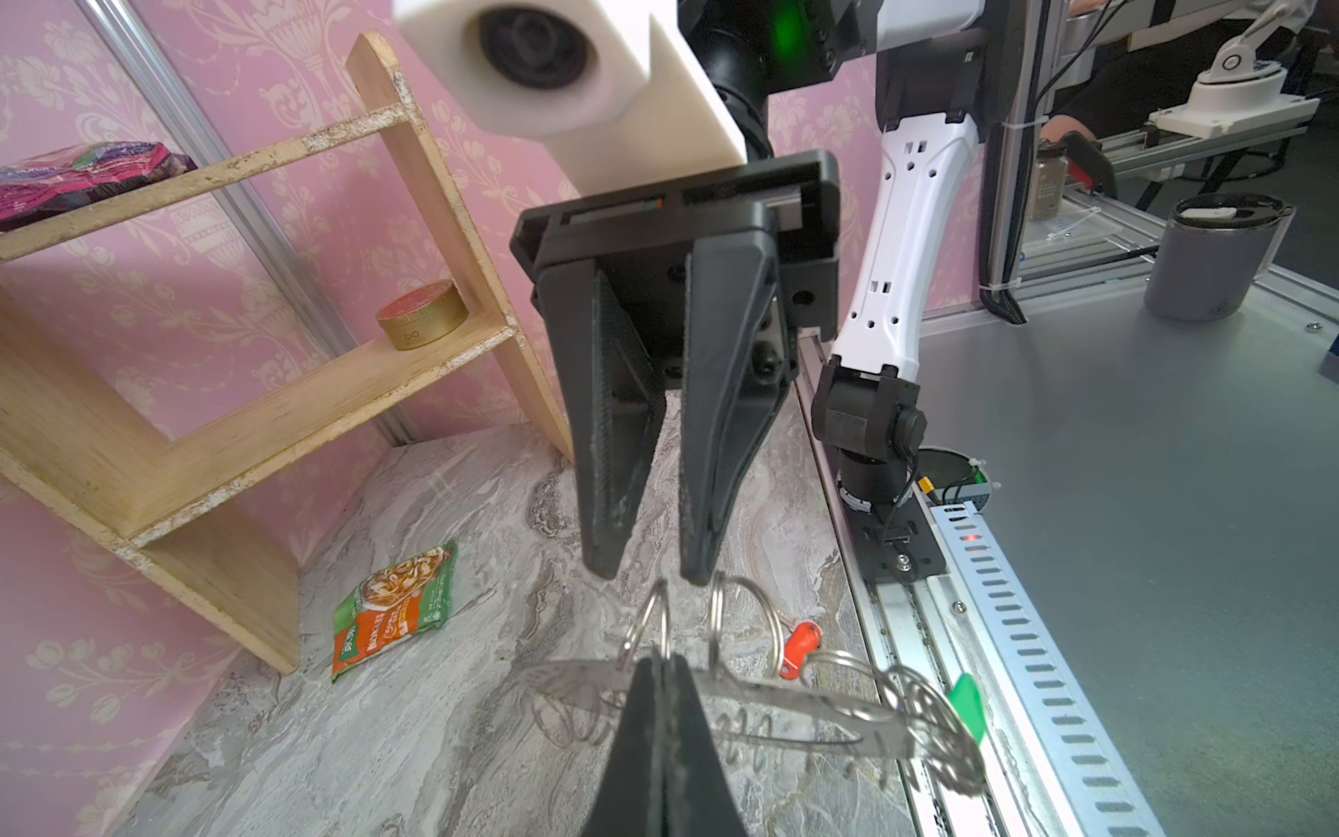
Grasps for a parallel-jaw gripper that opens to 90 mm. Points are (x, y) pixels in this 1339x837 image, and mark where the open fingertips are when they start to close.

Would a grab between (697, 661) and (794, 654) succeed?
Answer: Yes

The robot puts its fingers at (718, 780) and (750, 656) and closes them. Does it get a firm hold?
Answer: Yes

